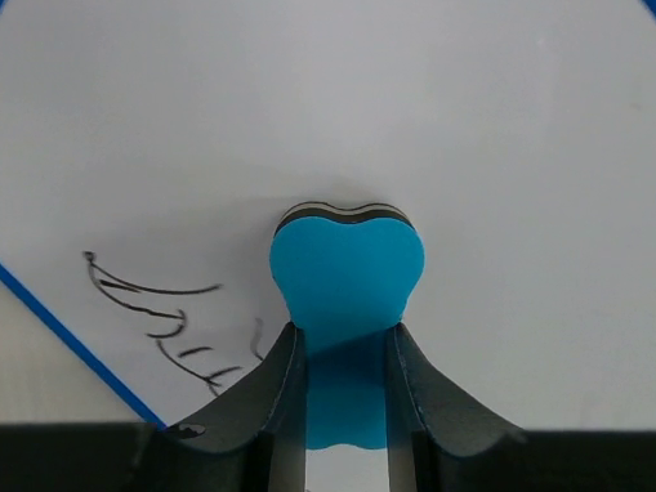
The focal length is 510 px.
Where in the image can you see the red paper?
No red paper visible.
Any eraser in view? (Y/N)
Y.
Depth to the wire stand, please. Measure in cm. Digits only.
Not in this picture.
